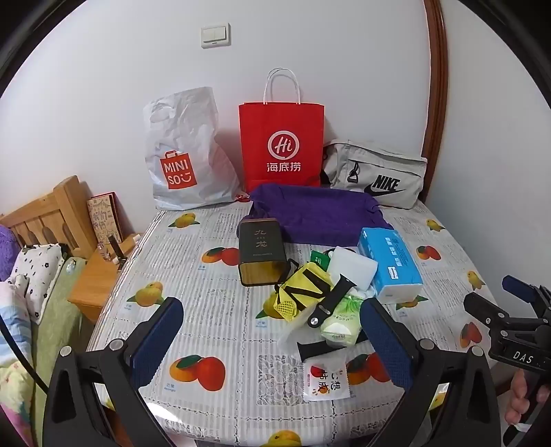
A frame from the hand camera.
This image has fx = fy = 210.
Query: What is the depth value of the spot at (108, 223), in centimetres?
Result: 68.1 cm.
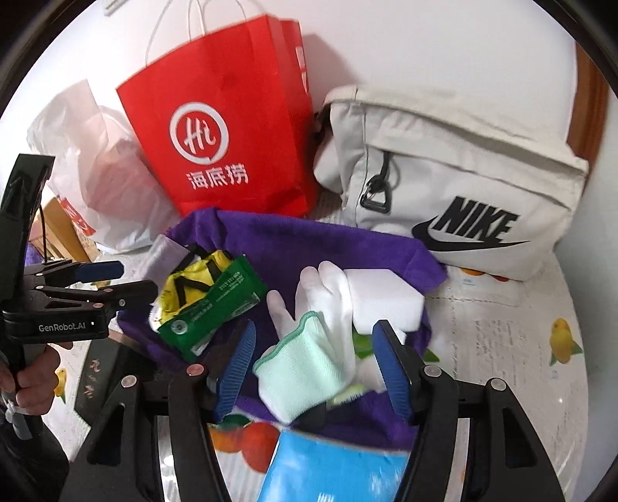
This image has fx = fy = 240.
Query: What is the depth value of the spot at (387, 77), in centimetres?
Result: 24.3 cm.
